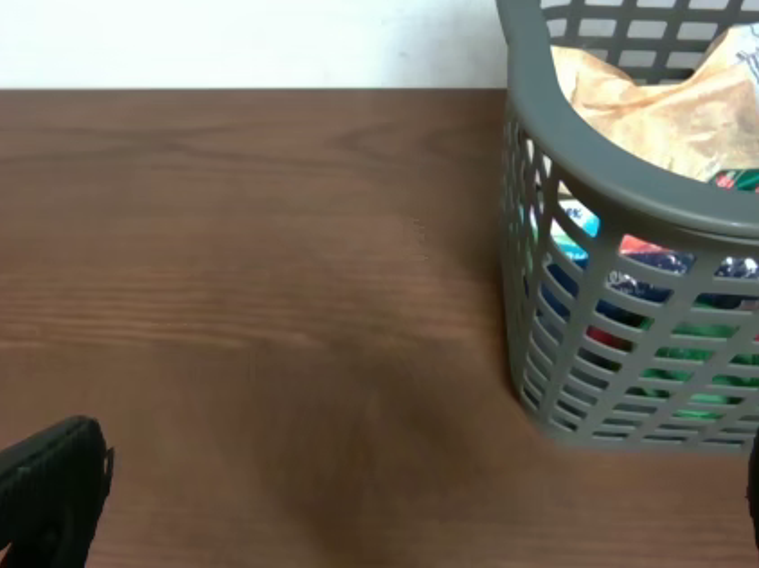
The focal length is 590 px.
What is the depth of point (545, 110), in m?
0.20
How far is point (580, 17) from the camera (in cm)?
41.5
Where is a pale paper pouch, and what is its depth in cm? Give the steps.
Pixel: (750, 117)
Edge pixels: (710, 47), (724, 168)
Size in pixels = √((724 − 710)² + (168 − 47)²) = 122 px
True size ≈ 8.4 cm
Depth = focal length × true size / size in pixels = 590 × 8.4 / 122 = 40.6 cm
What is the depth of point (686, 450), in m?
0.39
